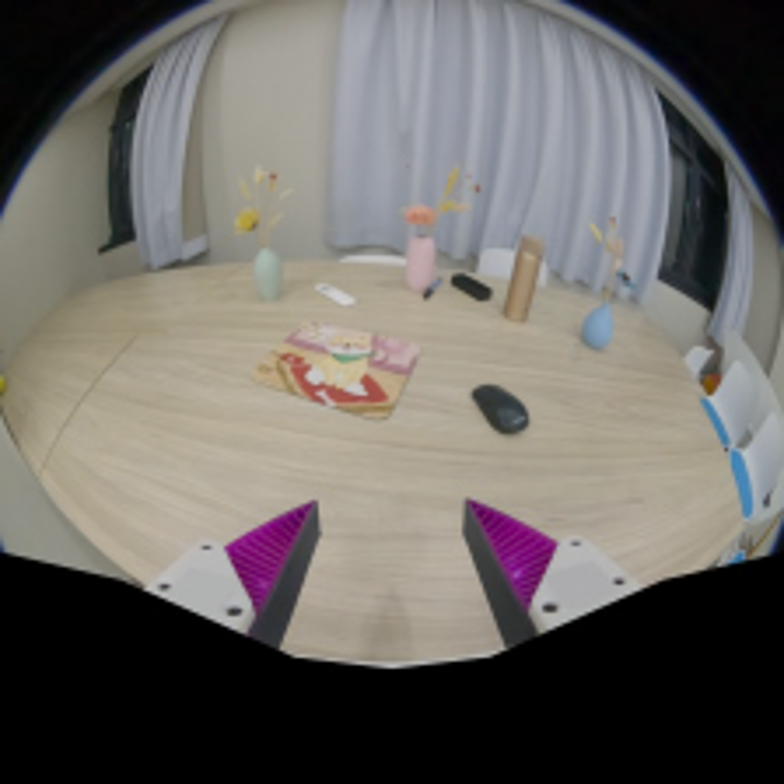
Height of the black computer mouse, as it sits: 3.2 centimeters
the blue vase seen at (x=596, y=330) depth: 60.5 centimeters
